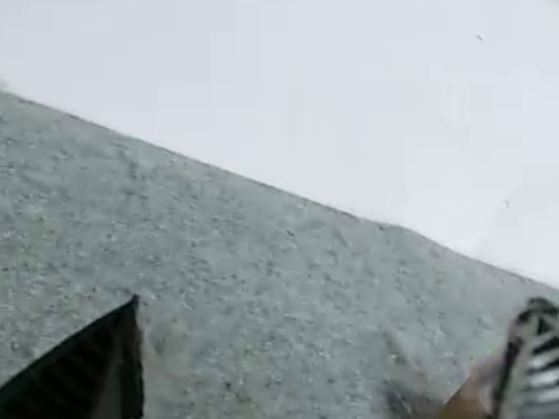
What's the depth to the surface at (379, 403), in centimetres?
Answer:
38.0 centimeters
From the viewpoint of this shot, is the surface at (173, 41) under 82 centimeters away? Reply YES or NO.
Answer:
YES
What's the range from the camera to the surface at (18, 205), in centimetres?
Answer:
34.6 centimeters
If you stretched a string from the surface at (62, 335) straight to the surface at (98, 143), how long would it be, in centimetres?
Answer:
17.2 centimeters
Please tell me the depth of the surface at (212, 114) as seen from the camera. (Unit: centimetres)
Answer:
47.7 centimeters
